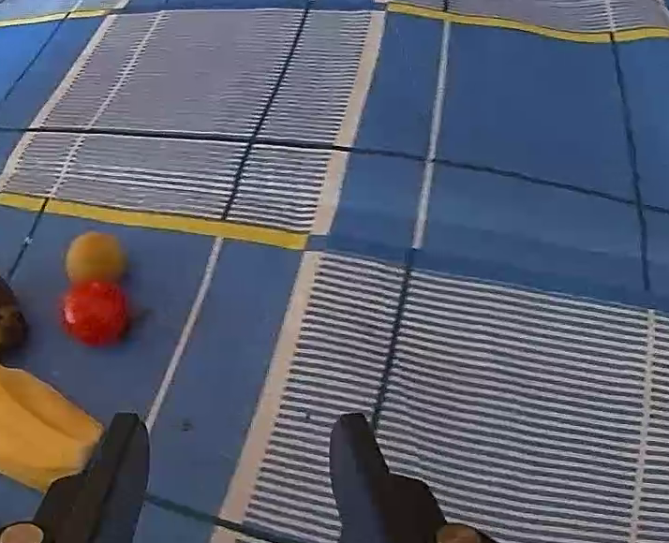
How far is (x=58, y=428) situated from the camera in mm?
176

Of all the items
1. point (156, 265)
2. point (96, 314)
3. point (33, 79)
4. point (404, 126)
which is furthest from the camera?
point (33, 79)

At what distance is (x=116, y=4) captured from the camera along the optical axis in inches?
13.31

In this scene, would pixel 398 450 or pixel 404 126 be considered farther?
pixel 404 126

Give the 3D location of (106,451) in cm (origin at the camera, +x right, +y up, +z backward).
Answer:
(-3.9, -3.2, -9.2)

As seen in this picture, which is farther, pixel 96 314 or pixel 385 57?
pixel 385 57

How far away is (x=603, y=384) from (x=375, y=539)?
13.6 centimetres

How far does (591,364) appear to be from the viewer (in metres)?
0.190

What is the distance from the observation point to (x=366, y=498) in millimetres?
92

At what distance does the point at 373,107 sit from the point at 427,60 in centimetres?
4.4

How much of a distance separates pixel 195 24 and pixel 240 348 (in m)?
0.209

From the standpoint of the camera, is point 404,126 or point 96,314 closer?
point 96,314

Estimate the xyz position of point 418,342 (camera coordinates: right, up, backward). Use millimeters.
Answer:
(30, -25, -201)

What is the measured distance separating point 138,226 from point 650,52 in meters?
0.271

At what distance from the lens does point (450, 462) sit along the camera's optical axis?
177mm

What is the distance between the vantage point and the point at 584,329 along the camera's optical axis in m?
0.196

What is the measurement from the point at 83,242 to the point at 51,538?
6.66 inches

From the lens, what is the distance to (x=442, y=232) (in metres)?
0.222

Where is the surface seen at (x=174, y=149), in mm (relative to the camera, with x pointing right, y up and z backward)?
(-74, 58, -260)

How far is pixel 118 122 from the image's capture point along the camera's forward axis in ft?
0.901

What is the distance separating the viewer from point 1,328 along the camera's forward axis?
20.0 cm

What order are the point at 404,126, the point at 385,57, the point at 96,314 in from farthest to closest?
1. the point at 385,57
2. the point at 404,126
3. the point at 96,314

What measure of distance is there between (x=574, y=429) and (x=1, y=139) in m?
0.315
